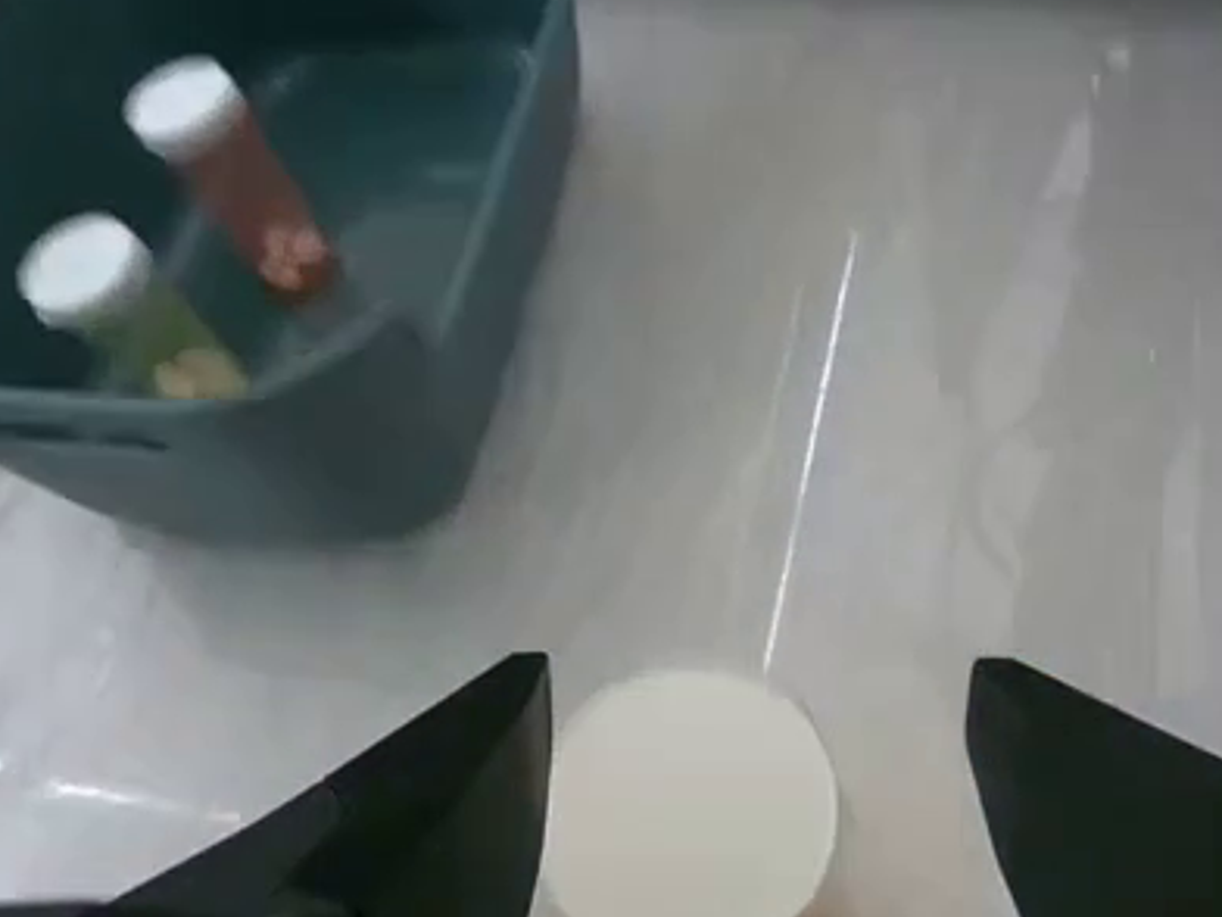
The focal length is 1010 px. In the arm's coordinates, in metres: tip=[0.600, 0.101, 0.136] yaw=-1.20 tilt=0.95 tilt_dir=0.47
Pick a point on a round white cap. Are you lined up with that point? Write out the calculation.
Round white cap: at (696, 781)
Spot straight below the gripper: (785, 814)
Error right in the picture ≈ -0.013 m
Error up in the picture ≈ 0.006 m
Picture right, in the arm's axes = (cos(yaw), sin(yaw)) = (cos(-1.20), sin(-1.20)) = (0.362, -0.932)
Picture up, in the arm's axes = (-sin(yaw), cos(yaw)) = (0.932, 0.362)
Move = error right × picture right + error up × picture up = -0.013 × (0.362, -0.932) + 0.006 × (0.932, 0.362) = (0.001, 0.014) m
Target = tip + move = (0.600, 0.101) + (0.001, 0.014) = (0.601, 0.115) m
Length of the move = √(0.001² + 0.014²) = 0.014 m
Lined up (within 0.02 m)? 0.014 < 0.02, so yes
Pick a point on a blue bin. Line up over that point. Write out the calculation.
Blue bin: at (397, 48)
Spot straight below the gripper: (785, 814)
Error right in the picture ≈ -0.111 m
Error up in the picture ≈ 0.266 m
Picture right, in the arm's axes = (cos(yaw), sin(yaw)) = (cos(-1.20), sin(-1.20)) = (0.362, -0.932)
Picture up, in the arm's axes = (-sin(yaw), cos(yaw)) = (0.932, 0.362)
Move = error right × picture right + error up × picture up = -0.111 × (0.362, -0.932) + 0.266 × (0.932, 0.362) = (0.208, 0.200) m
Target = tip + move = (0.600, 0.101) + (0.208, 0.200) = (0.808, 0.301) m
Length of the move = √(0.208² + 0.200²) = 0.289 m
Lined up already (within 0.02 m)? 0.289 ≥ 0.02, so no
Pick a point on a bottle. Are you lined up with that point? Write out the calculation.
Bottle: at (188, 116)
Spot straight below the gripper: (785, 814)
Error right in the picture ≈ -0.130 m
Error up in the picture ≈ 0.168 m
Picture right, in the arm's axes = (cos(yaw), sin(yaw)) = (cos(-1.20), sin(-1.20)) = (0.362, -0.932)
Picture up, in the arm's axes = (-sin(yaw), cos(yaw)) = (0.932, 0.362)
Move = error right × picture right + error up × picture up = -0.130 × (0.362, -0.932) + 0.168 × (0.932, 0.362) = (0.110, 0.182) m
Target = tip + move = (0.600, 0.101) + (0.110, 0.182) = (0.710, 0.283) m
Length of the move = √(0.110² + 0.182²) = 0.213 m
Lined up (within 0.02 m)? 0.213 ≥ 0.02, so no
